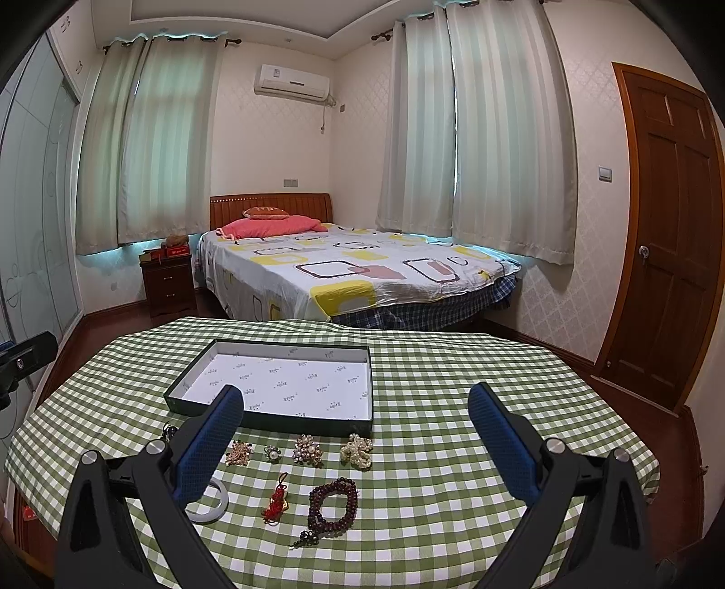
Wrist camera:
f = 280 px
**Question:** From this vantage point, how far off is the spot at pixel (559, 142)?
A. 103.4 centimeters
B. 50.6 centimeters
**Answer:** A.

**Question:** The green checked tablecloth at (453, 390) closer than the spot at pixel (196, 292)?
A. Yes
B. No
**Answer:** A.

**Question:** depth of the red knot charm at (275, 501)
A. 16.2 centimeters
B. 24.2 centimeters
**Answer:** B.

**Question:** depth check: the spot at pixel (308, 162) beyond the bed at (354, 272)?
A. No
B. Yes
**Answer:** B.

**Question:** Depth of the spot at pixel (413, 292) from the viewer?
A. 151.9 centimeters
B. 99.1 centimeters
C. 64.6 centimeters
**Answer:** B.

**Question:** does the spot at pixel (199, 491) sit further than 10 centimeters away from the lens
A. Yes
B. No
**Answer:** B.

